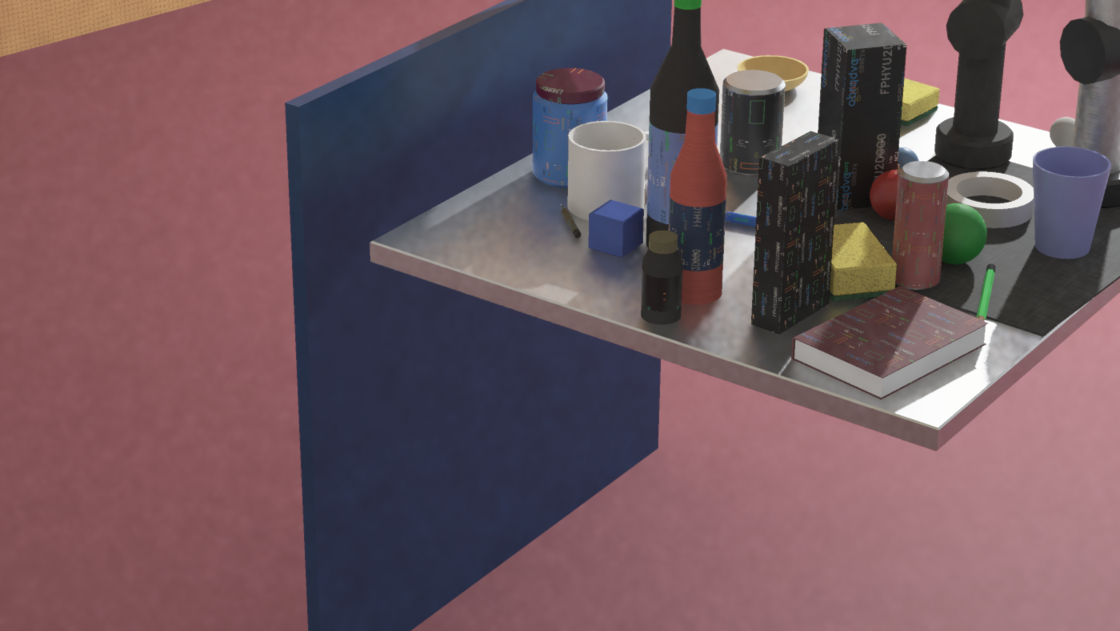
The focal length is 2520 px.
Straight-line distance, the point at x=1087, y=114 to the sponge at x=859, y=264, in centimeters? approximately 39cm
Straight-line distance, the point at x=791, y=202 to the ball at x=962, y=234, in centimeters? approximately 26cm
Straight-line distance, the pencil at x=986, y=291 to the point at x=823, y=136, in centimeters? approximately 26cm
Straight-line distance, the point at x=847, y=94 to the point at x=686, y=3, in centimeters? approximately 26cm
